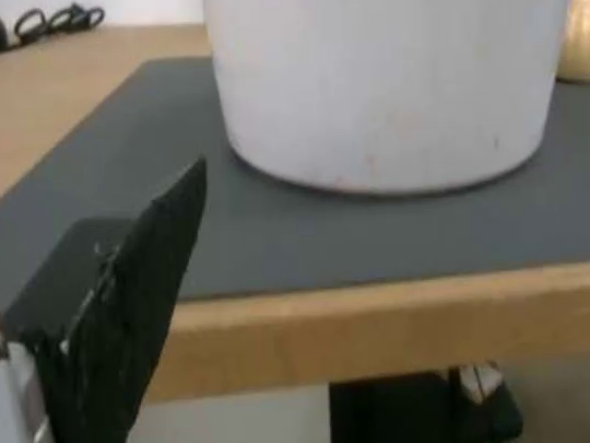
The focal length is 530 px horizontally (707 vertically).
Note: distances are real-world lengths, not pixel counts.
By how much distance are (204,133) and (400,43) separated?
17.0cm

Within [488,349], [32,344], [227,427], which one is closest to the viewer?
[32,344]

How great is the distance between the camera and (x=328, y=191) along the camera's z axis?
0.909 feet

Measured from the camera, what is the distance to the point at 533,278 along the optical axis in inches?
8.12

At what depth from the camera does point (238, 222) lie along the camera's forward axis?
0.845 feet

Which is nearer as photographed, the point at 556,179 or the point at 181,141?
the point at 556,179

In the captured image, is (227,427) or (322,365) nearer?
(322,365)

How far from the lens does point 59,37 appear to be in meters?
0.74

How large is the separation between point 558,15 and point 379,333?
0.16m

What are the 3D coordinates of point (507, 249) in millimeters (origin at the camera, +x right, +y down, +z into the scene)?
(92, 9, 221)

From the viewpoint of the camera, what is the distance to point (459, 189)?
0.27 m

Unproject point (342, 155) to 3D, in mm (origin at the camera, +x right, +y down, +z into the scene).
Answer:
(24, -24, 257)

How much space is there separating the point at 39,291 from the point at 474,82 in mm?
210

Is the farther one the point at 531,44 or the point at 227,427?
the point at 227,427

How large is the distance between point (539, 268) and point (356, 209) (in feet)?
0.29

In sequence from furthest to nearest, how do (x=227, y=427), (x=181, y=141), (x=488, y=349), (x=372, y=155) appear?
(x=227, y=427) > (x=181, y=141) > (x=372, y=155) > (x=488, y=349)

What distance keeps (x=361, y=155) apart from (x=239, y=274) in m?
0.07

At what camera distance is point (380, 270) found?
216 millimetres

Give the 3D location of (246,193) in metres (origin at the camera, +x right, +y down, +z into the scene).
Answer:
(-0.024, -0.011, 0.285)

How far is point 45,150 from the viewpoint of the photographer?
37.1 cm

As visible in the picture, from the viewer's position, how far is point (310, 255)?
0.23m

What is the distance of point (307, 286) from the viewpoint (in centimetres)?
21.2

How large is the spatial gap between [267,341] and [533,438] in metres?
1.26
